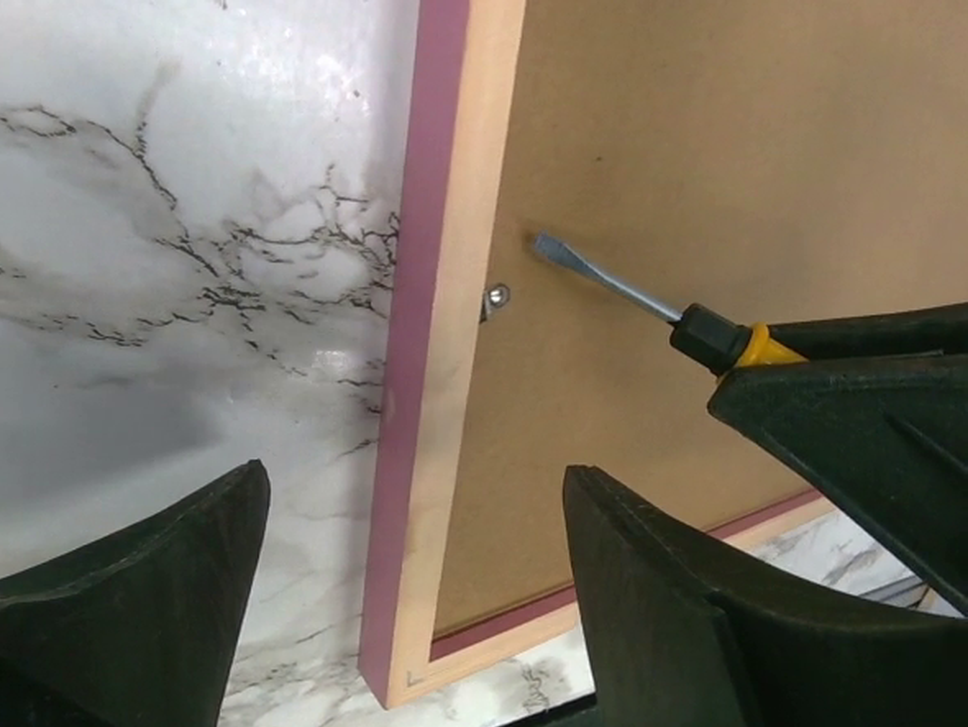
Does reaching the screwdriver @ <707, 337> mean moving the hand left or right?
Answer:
Right.
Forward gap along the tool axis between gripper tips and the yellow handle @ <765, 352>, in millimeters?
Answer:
29mm.
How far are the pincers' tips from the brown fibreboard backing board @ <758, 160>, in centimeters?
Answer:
17.3cm.
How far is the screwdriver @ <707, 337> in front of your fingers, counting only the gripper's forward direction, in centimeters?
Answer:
3.3cm.
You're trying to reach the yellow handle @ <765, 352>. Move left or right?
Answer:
Right.
